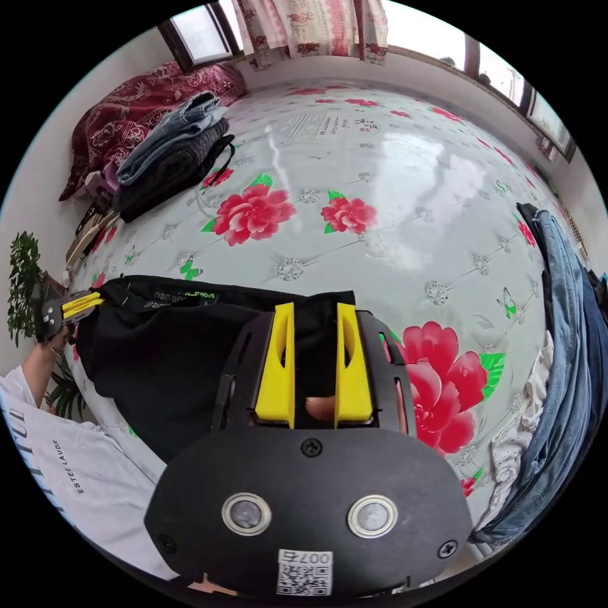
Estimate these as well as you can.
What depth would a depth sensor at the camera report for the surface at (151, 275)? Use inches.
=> Roughly 9.6 inches
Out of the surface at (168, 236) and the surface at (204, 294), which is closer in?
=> The surface at (204, 294)
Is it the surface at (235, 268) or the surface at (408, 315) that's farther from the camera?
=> The surface at (235, 268)
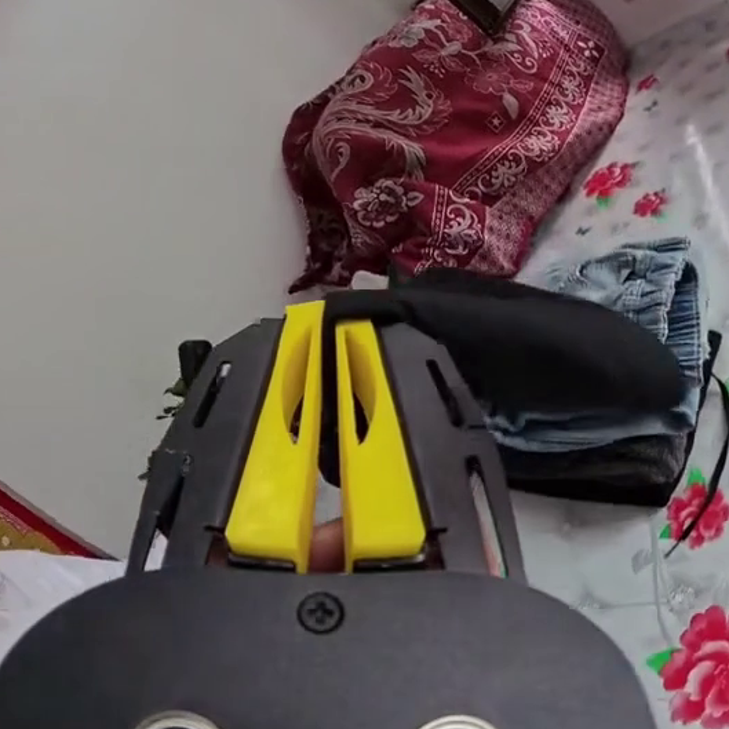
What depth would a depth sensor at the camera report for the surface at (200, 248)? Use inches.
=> Roughly 41.5 inches
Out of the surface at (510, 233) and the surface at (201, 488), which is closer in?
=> The surface at (201, 488)
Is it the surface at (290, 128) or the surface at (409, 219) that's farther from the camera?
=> The surface at (290, 128)
